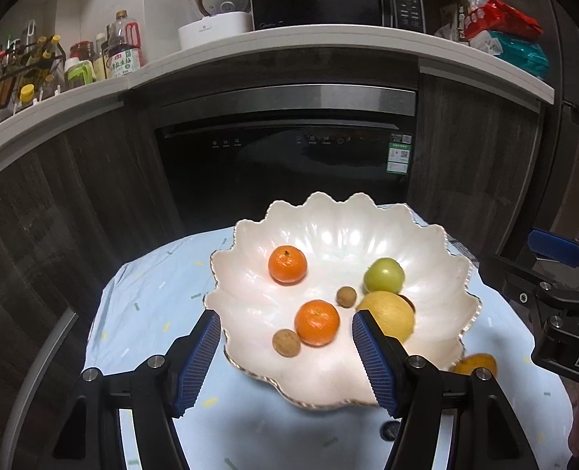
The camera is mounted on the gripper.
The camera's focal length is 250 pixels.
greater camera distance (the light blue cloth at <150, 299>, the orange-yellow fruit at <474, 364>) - the light blue cloth
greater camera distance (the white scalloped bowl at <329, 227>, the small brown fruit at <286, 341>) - the white scalloped bowl
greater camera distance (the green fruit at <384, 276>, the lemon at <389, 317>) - the green fruit
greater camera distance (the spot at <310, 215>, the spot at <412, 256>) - the spot at <310, 215>
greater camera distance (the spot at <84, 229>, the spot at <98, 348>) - the spot at <84, 229>
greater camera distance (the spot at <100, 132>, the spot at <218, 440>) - the spot at <100, 132>
